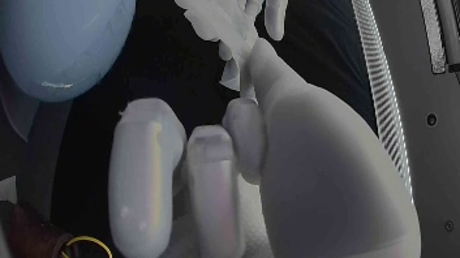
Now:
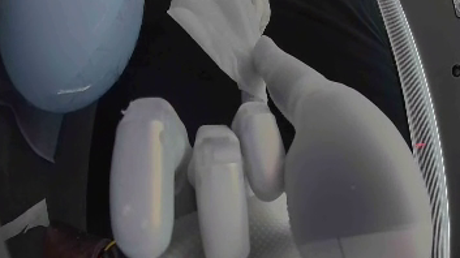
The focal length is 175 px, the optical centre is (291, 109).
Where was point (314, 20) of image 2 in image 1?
[299, 53]
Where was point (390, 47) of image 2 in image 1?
[369, 90]
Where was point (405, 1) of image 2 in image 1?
[388, 48]
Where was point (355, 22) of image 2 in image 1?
[338, 62]
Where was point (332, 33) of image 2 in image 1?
[315, 69]
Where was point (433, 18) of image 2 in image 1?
[413, 68]
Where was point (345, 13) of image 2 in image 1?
[330, 52]
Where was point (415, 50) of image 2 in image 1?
[393, 95]
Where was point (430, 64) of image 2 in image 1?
[407, 111]
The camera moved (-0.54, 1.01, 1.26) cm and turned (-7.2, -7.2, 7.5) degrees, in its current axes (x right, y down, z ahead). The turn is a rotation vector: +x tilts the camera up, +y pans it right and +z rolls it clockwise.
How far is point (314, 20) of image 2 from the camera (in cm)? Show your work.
Same point in image 1: (299, 53)
Lens distortion: too large to triangulate
Depth ≈ 103.7 cm
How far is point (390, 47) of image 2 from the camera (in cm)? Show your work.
Same point in image 1: (369, 90)
Lens distortion: too large to triangulate
Depth ≈ 142.7 cm
